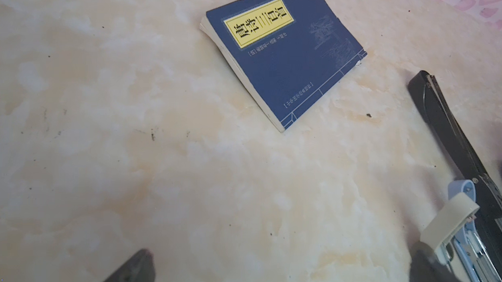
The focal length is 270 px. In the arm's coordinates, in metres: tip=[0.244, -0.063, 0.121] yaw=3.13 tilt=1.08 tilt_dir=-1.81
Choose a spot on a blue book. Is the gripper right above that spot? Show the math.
Blue book: pixel (288, 47)
Going straight down, the gripper lands at: (209, 281)
Gap right in the picture ≈ 0.056 m
Gap up in the picture ≈ 0.210 m
Picture right, in the arm's axes = (cos(yaw), sin(yaw)) = (cos(3.13), sin(3.13)) = (-1.000, 0.012)
Picture up, in the arm's axes = (-sin(yaw), cos(yaw)) = (-0.012, -1.000)
Move = gap right × picture right + gap up × picture up = 0.056 × (-1.000, 0.012) + 0.210 × (-0.012, -1.000) = (-0.059, -0.209) m
New position = tip + move = (0.244, -0.063) + (-0.059, -0.209) = (0.185, -0.272) m
Distance to move = √((-0.059)² + (-0.209)²) = 0.217 m
Lined up (within 0.02 m)? 0.217 ≥ 0.02, so no
